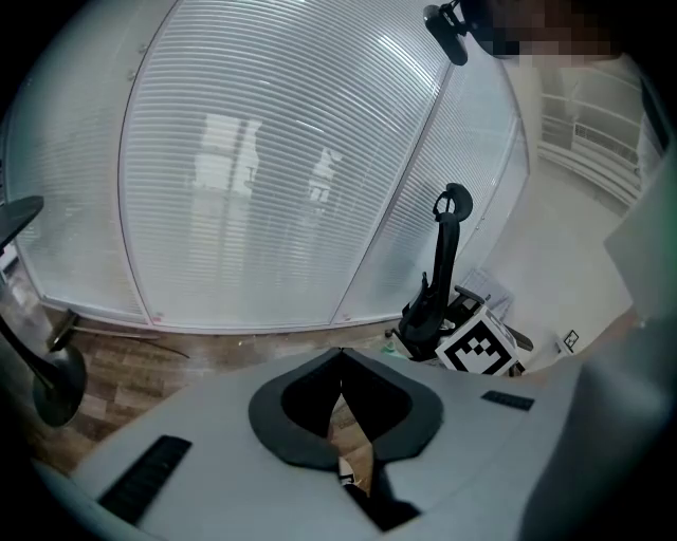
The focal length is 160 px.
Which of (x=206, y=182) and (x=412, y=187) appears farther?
(x=412, y=187)

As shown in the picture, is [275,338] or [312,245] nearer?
[312,245]

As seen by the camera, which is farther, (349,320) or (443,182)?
(349,320)

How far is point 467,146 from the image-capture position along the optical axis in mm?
671

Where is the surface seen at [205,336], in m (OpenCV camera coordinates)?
(-0.727, 0.362, 0.679)

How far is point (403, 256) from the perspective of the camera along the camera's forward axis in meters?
0.993

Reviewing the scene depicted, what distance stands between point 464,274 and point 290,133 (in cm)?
227.0

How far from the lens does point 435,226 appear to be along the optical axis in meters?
0.959

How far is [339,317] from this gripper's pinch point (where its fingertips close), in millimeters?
1029

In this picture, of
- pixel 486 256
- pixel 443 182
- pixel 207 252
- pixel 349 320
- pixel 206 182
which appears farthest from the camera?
pixel 486 256

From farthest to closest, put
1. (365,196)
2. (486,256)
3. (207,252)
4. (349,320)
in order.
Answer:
(486,256)
(349,320)
(365,196)
(207,252)

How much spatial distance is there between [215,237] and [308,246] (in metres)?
0.380

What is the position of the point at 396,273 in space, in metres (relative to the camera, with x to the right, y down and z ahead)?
(0.388, 0.022, 1.066)

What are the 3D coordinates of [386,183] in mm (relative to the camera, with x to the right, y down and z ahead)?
(213, -397, 662)

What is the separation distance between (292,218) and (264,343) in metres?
0.709

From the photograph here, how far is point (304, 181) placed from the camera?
0.534 m

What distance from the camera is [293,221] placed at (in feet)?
1.986

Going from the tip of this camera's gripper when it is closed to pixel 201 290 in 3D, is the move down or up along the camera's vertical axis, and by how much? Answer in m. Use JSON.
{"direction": "down", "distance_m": 0.037}

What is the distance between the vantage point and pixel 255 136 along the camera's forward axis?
385mm

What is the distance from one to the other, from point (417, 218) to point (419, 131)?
18.00 inches

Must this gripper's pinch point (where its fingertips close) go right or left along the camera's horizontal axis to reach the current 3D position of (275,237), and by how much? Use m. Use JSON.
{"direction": "left", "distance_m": 0.268}

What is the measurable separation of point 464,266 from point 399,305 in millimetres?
1024

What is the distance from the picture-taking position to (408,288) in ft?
4.188

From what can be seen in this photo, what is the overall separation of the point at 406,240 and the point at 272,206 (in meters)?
0.757

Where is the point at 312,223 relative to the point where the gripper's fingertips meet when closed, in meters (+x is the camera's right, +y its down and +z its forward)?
(-0.121, -0.247, 0.534)

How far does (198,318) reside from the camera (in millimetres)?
651

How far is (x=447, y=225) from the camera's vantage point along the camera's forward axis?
535 millimetres
